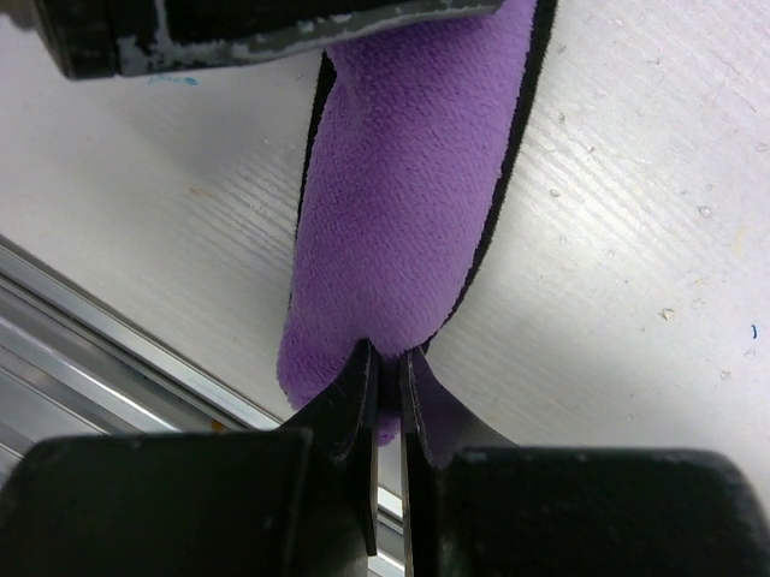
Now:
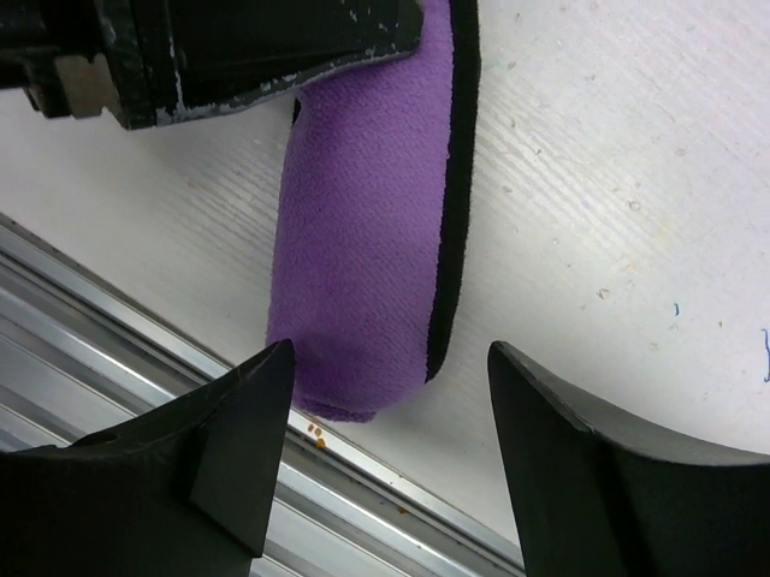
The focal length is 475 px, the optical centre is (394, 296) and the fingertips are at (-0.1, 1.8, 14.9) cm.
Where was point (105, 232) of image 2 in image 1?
[99, 245]
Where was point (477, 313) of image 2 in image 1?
[517, 335]
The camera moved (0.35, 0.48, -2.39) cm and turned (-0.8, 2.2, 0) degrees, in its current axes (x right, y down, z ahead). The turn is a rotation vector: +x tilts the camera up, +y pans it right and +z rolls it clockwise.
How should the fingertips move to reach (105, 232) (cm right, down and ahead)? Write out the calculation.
In image 1: (99, 245)
Lens distortion: small
Corrected for the turn = (99, 245) rotated by (0.8, -2.2, 0) degrees = (73, 237)
Parallax in x = 73 - 105 = -32 px
Pixels from centre = 73 - 394 = -321 px
Depth = (focal length * move right - pixels from centre * move ahead) / parallax = (475 * 0.35 - (-321) * (-2.39)) / (-32) = (166.25 - 767.19) / (-32) = -600.94 / (-32) = 18.8 cm
Right of the camera ≈ -11.6 cm
Down from the camera ≈ -2.5 cm
Offset = (right, down, depth) - fingertips = (-11.6, -2.5, 18.8) - (-0.1, 1.8, 14.9) = (-11.5, -4.3, 3.9) cm
Is that point where the fingertips would close? no
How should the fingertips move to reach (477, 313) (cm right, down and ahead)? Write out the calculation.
In image 1: (517, 335)
Lens distortion: small
Corrected for the turn = (517, 335) rotated by (0.8, -2.2, 0) degrees = (498, 328)
Parallax in x = 498 - 477 = 21 px
Pixels from centre = 498 - 394 = 104 px
Depth = (focal length * move right - pixels from centre * move ahead) / parallax = (475 * 0.35 - 104 * (-2.39)) / 21 = (166.25 - (-248.56)) / 21 = 414.81 / 21 = 19.8 cm
Right of the camera = (x - centre x) * depth / focal length = (477 - 394) * 19.8 / 475 = 3.5 cm
Down from the camera = (y - centre y) * depth / focal length = (313 - 296) * 19.8 / 475 = 0.7 cm
Offset = (right, down, depth) - fingertips = (3.5, 0.7, 19.8) - (-0.1, 1.8, 14.9) = (3.6, -1.1, 4.9) cm
Is that point where the fingertips would close? no
